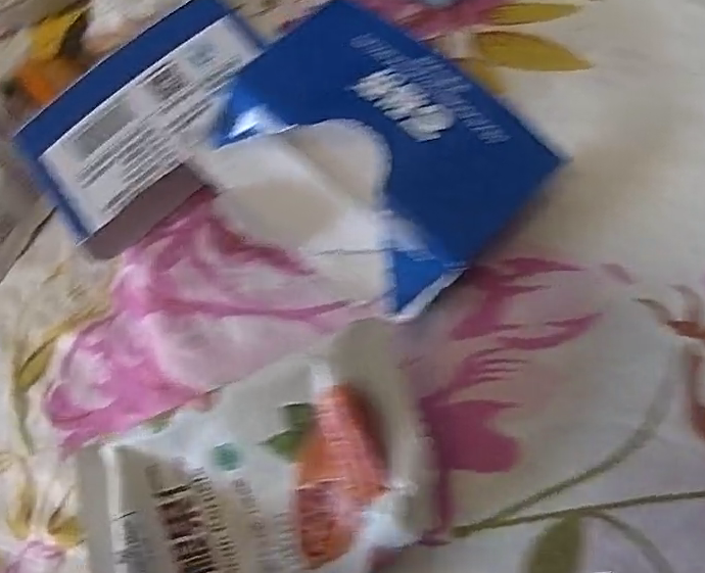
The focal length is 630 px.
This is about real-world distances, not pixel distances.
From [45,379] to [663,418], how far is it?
200 millimetres

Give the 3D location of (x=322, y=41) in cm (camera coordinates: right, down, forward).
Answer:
(-0.9, -7.5, 18.0)

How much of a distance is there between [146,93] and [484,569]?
0.593 feet

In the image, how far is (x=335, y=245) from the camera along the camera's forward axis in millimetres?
182

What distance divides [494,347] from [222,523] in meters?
0.08

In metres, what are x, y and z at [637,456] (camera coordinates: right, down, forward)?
(0.069, 0.039, 0.137)

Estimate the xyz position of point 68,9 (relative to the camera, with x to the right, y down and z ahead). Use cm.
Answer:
(-16.8, -17.6, 33.0)

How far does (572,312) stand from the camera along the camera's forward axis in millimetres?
160

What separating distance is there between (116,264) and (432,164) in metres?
0.12

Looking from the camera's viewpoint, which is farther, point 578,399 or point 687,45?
point 687,45

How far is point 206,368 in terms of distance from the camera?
0.18 m

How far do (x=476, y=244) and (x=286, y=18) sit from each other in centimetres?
15.4

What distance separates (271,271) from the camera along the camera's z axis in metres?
0.19

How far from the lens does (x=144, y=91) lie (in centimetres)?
20.2

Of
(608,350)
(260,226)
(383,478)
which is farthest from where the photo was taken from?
(260,226)

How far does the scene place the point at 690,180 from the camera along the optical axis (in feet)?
0.56

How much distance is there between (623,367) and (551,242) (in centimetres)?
4.1

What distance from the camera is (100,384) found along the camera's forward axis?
197 millimetres

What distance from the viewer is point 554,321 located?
16.0 cm

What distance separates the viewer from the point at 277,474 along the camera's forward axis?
137 mm

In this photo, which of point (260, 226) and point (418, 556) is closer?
point (418, 556)

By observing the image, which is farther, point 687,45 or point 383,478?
point 687,45

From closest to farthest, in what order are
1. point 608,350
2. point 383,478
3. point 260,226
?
point 383,478 < point 608,350 < point 260,226
